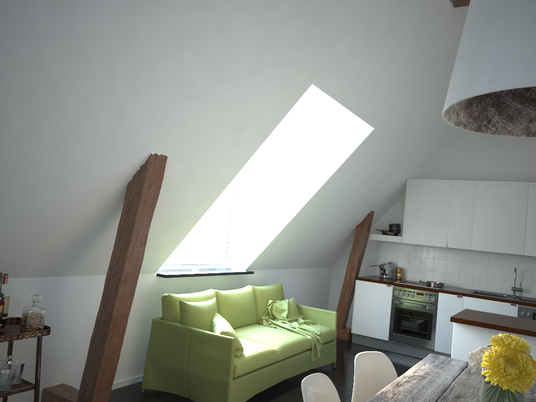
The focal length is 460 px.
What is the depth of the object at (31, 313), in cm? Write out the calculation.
Edges: (35, 294), (32, 331)
Real size ~ 22.0 cm
Size in the image = sqrt((35 - 32)**2 + (331 - 294)**2) = 37 px
Depth = focal length * real size / size in the image = 460 * 22.0 / 37 = 273.5 cm
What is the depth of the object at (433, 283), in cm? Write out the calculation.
Edges: (419, 281), (444, 285)
Real size ~ 34.6 cm
Size in the image = sqrt((444 - 419)**2 + (285 - 281)**2) = 25 px
Depth = focal length * real size / size in the image = 460 * 34.6 / 25 = 636.6 cm
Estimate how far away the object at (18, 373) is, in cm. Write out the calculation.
Edges: (17, 359), (17, 384)
Real size ~ 14.4 cm
Size in the image = 384 - 359 = 25 px
Depth = focal length * real size / size in the image = 460 * 14.4 / 25 = 265.0 cm
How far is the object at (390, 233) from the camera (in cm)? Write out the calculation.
Edges: (380, 231), (398, 235)
Real size ~ 25.9 cm
Size in the image = sqrt((398 - 380)**2 + (235 - 231)**2) = 18 px
Depth = focal length * real size / size in the image = 460 * 25.9 / 18 = 661.9 cm
